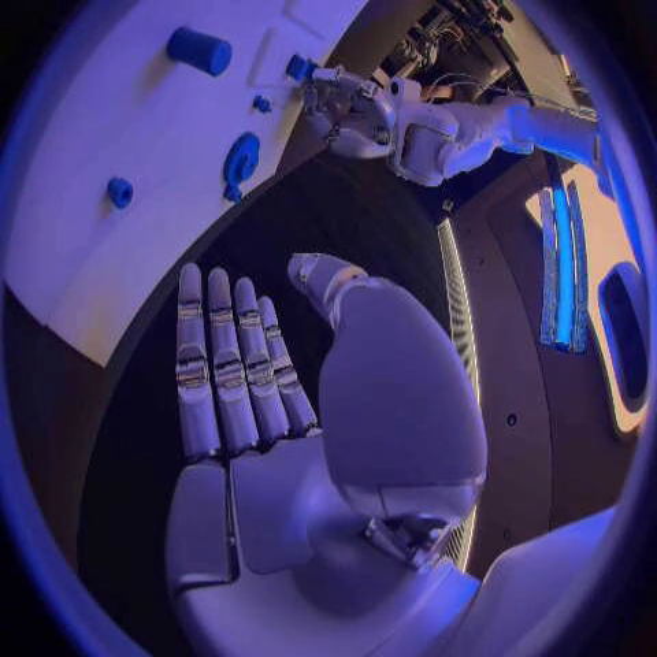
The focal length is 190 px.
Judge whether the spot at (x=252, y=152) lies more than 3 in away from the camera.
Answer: yes
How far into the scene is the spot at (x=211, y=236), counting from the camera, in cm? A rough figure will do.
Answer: Depth: 25 cm.
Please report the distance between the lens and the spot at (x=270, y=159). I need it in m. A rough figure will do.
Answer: Looks like 0.28 m.
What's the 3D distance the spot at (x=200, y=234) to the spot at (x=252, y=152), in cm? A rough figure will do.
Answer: Just about 12 cm.
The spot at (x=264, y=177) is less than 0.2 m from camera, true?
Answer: no
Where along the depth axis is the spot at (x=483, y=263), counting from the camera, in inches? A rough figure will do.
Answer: I'd say 57 in.
